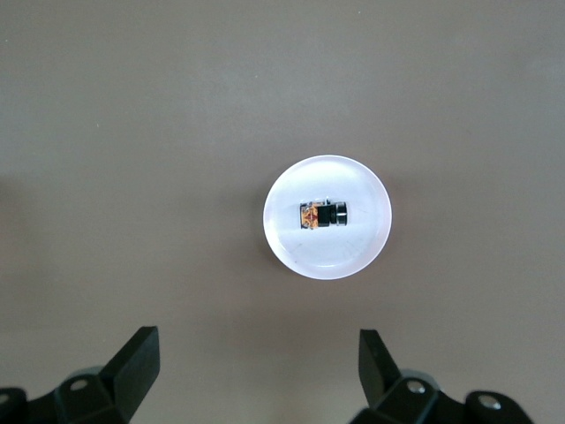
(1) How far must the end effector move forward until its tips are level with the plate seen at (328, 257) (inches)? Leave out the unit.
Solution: 13.9
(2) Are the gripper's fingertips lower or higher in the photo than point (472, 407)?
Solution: higher
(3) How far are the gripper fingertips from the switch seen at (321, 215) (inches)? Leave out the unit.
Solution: 12.9
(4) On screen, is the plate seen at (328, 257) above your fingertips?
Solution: yes
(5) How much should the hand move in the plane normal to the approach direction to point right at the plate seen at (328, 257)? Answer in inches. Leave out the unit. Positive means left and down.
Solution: -3.2, 1.9
